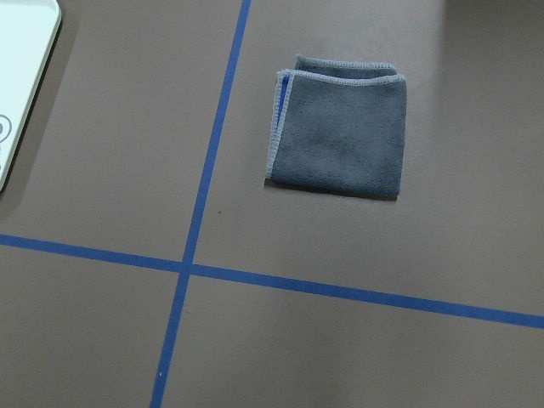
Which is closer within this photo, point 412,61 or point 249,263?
point 249,263

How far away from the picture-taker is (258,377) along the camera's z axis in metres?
0.334

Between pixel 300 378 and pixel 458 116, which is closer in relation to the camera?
pixel 300 378

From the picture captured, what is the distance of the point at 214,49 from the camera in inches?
16.80

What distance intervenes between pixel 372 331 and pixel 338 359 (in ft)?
0.122

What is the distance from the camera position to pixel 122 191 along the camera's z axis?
1.281 feet

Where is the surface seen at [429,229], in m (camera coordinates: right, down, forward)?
(0.142, 0.025, 0.356)

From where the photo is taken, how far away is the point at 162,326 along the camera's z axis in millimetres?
352

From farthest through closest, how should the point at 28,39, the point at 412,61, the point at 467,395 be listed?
1. the point at 28,39
2. the point at 412,61
3. the point at 467,395

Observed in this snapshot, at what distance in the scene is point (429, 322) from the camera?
0.335 metres

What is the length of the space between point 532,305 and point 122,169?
1.300 ft

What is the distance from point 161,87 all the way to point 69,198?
14.9cm

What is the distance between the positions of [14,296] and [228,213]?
0.216m

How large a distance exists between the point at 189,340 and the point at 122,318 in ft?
0.216

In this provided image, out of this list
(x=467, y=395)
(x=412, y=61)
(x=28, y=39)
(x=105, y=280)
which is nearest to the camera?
(x=467, y=395)

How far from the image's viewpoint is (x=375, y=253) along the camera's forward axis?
13.94 inches

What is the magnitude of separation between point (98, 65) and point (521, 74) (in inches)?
17.46

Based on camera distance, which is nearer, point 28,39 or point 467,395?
point 467,395

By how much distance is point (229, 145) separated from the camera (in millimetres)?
394

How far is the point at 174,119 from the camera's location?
1.338 ft

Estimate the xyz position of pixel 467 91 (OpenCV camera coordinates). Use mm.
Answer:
(192, -111, 389)

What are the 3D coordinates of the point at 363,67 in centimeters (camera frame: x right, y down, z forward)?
(9.0, -13.5, 39.1)

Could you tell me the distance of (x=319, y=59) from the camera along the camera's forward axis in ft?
1.301
